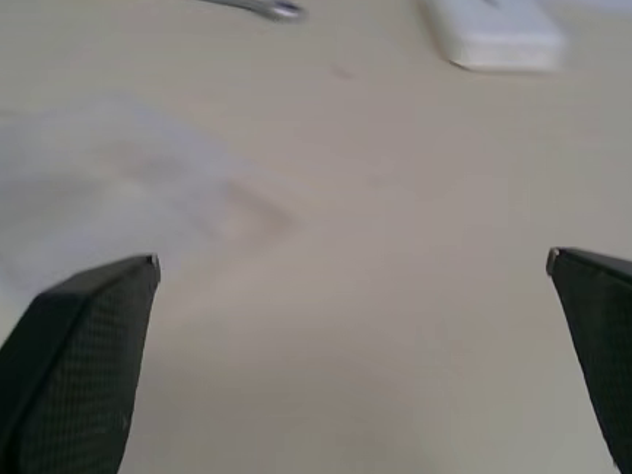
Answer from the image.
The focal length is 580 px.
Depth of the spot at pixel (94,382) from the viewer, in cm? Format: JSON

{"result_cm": 7.3}

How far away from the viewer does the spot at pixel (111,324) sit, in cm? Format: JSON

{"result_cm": 7.9}

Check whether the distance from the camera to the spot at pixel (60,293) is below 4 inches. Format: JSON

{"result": true}

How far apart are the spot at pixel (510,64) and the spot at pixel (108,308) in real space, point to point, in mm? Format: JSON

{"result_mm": 428}

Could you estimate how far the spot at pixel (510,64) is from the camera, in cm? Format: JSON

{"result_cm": 43.9}

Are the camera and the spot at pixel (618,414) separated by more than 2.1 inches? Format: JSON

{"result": true}

